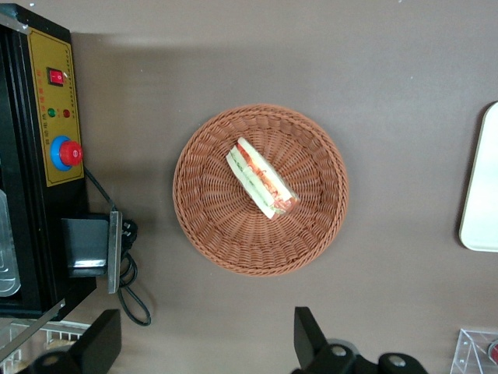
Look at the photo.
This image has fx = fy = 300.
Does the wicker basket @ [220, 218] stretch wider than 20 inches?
nope

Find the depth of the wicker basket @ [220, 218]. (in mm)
559 millimetres

